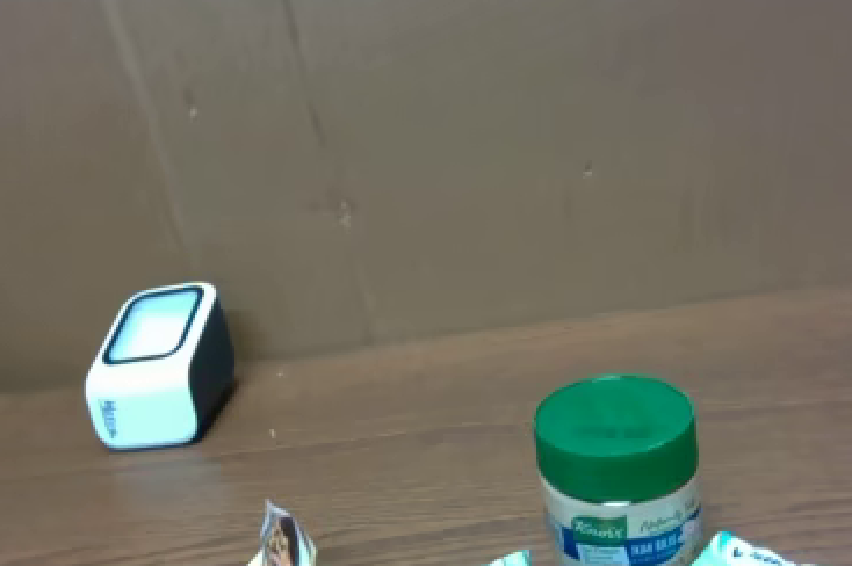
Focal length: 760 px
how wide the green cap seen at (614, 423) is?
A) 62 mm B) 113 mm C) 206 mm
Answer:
A
